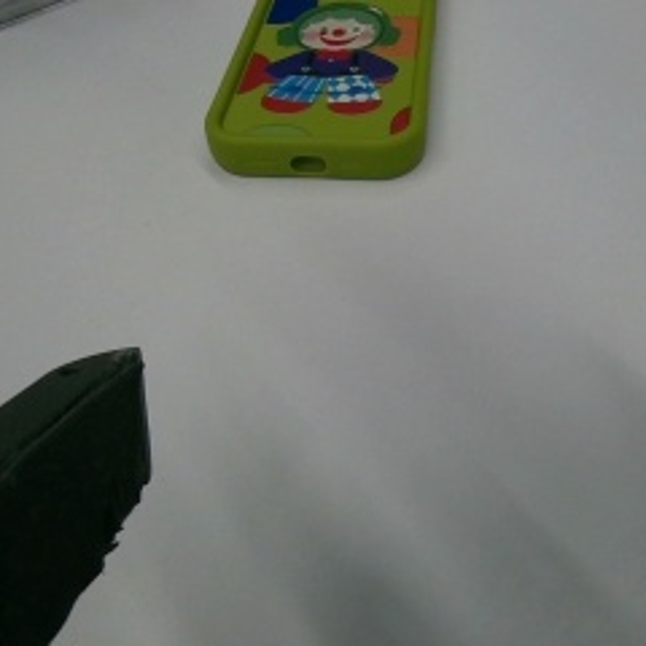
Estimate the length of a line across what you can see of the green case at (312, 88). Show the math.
Physical size ≈ 7.3 cm
Endpoints: (222, 88), (426, 88)
Size in pixels = 426 − 222 = 204 px
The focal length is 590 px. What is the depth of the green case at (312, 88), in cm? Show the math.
Distance = focal length × physical size ÷ size in pixels = 590 × 7.3 ÷ 204 = 21.1 cm
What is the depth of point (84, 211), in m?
0.20
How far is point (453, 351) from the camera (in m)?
0.16
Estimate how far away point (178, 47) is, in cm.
25.1
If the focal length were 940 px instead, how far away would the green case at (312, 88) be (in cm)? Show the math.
Distance = focal length × physical size ÷ size in pixels = 940 × 7.3 ÷ 204 = 33.6 cm
